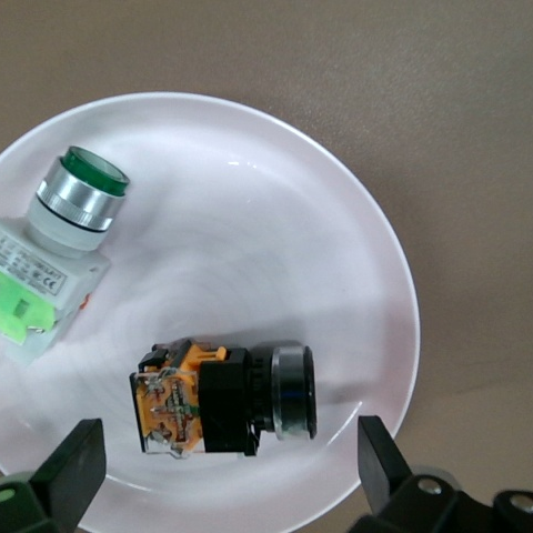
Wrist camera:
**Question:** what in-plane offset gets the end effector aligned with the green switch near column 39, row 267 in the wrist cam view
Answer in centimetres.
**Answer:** Jog 6.5 cm left and 6.2 cm up.

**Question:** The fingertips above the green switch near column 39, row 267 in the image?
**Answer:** No.

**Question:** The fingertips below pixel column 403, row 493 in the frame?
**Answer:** No.

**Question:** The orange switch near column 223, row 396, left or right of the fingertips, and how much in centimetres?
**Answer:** 0.2 cm left or so.

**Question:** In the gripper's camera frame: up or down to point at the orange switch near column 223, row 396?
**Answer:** Move the hand up.

